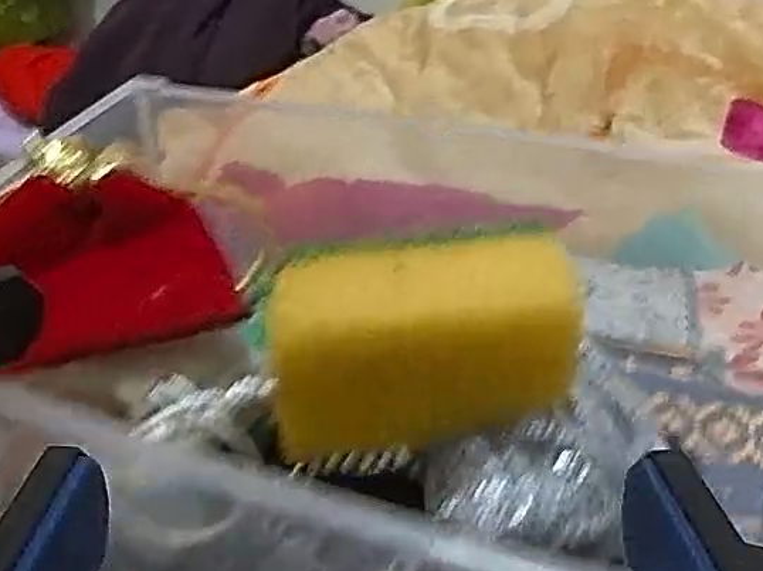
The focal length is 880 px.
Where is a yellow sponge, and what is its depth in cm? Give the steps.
Location: (421, 352)
Endpoints: (266, 366), (585, 323)
Size in pixels = sqrt((585 - 266)**2 + (366 - 323)**2) = 322 px
Actual size ~ 6.4 cm
Distance = focal length * actual size / size in pixels = 880 * 6.4 / 322 = 17.5 cm
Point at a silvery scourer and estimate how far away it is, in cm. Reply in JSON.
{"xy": [528, 479], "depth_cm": 16.9}
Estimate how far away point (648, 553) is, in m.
0.103
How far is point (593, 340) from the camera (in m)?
0.294
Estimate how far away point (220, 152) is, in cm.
32.5
